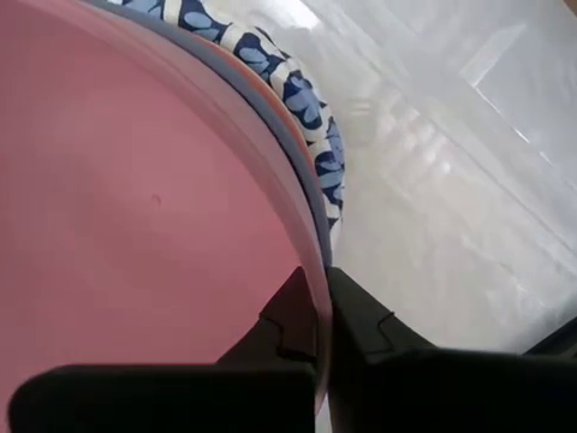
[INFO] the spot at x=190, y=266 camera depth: 5.4 in.
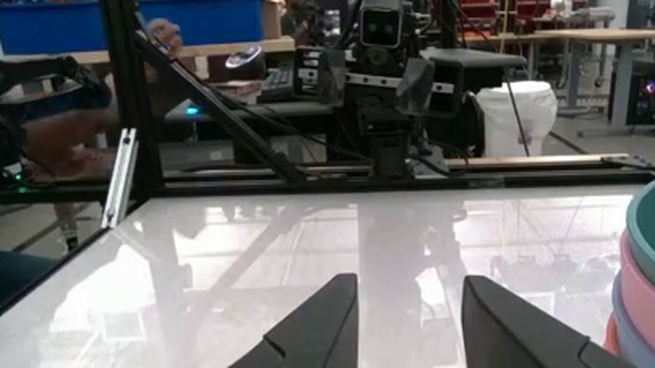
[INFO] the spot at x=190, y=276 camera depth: 22.3 in.
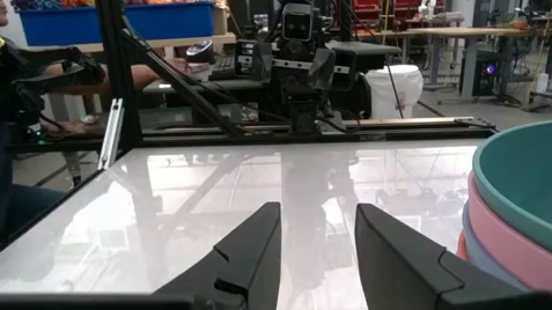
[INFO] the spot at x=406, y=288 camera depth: 2.7 in.
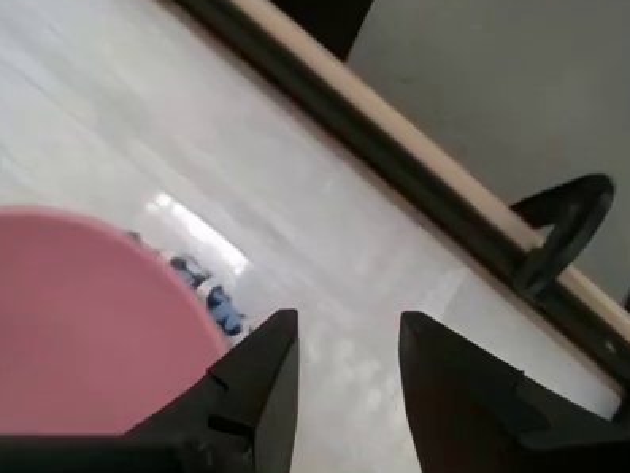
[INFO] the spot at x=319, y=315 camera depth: 13.2 in.
